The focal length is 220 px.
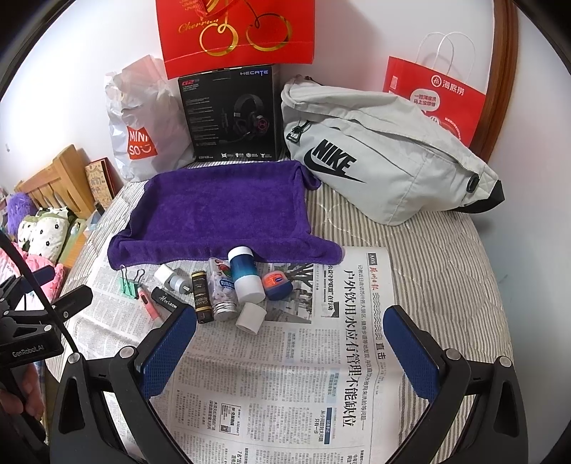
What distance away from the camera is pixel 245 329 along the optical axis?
241mm

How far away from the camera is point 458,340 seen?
8.96 inches

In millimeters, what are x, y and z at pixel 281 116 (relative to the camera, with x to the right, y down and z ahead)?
(-19, -274, 419)

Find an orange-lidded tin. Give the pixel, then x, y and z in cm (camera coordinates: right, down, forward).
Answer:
(277, 283), at (-1.5, 5.1, 27.4)

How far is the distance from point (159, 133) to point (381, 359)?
558mm

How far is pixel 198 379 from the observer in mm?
202

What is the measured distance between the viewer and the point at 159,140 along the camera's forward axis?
0.38 m

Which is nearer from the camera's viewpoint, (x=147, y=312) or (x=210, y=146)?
(x=147, y=312)

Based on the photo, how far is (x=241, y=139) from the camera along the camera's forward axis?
445 millimetres

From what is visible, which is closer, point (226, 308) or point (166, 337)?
point (166, 337)

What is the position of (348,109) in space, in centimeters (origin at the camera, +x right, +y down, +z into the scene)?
(10.4, -23.6, 32.8)

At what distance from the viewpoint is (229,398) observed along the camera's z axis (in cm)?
19.3

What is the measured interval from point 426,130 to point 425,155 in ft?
0.13

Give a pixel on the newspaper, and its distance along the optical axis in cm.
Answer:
(285,374), 20.6 cm

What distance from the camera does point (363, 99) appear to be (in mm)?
296

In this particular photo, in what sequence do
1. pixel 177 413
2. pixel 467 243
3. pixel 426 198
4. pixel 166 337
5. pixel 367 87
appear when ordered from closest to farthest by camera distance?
1. pixel 166 337
2. pixel 177 413
3. pixel 426 198
4. pixel 467 243
5. pixel 367 87

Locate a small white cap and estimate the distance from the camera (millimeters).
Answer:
(250, 317), 241 millimeters

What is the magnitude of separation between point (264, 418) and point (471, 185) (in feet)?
1.40

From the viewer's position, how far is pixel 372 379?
0.662 feet

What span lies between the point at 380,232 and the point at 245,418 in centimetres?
33.8
